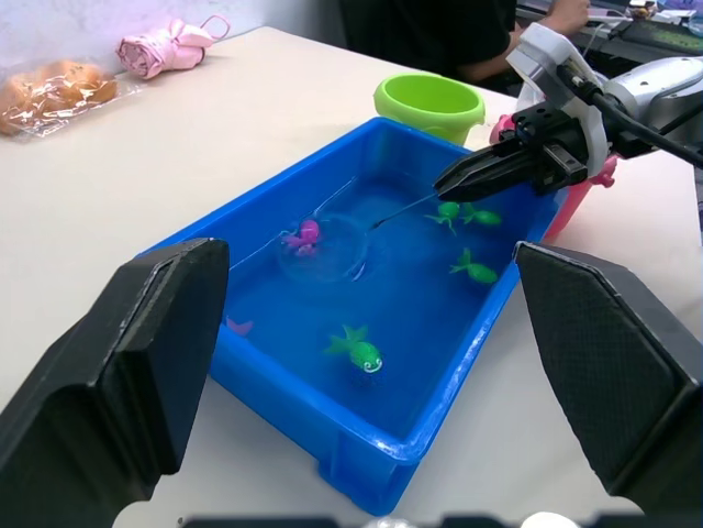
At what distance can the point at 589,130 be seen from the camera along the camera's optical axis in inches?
10.97

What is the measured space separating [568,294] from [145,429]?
0.075 meters

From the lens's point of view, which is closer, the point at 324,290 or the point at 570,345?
the point at 570,345

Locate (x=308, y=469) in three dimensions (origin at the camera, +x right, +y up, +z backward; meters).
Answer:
(-0.022, -0.111, -0.227)

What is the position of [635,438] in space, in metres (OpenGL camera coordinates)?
(0.042, -0.026, -0.062)

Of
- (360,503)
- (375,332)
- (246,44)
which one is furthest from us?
(246,44)

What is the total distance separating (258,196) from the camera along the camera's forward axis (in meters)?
0.296

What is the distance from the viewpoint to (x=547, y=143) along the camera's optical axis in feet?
0.968

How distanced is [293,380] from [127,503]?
141mm

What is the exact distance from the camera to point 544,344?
0.087 meters

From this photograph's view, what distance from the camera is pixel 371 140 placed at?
0.386 m

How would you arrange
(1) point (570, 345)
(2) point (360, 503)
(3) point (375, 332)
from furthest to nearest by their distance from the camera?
1. (3) point (375, 332)
2. (2) point (360, 503)
3. (1) point (570, 345)

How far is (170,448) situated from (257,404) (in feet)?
0.582

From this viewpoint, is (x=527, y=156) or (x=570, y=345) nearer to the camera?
(x=570, y=345)

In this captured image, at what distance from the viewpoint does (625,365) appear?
0.064 meters

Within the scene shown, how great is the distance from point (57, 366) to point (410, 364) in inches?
9.16

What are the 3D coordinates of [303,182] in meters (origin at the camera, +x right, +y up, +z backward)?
(-0.035, 0.063, -0.336)

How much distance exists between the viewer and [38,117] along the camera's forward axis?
0.486m

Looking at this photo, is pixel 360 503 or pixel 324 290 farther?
pixel 324 290

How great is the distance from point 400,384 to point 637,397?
20.6 centimetres

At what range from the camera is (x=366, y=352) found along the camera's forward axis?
266 millimetres

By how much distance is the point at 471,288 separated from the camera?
0.322 m

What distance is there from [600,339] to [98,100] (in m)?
0.633
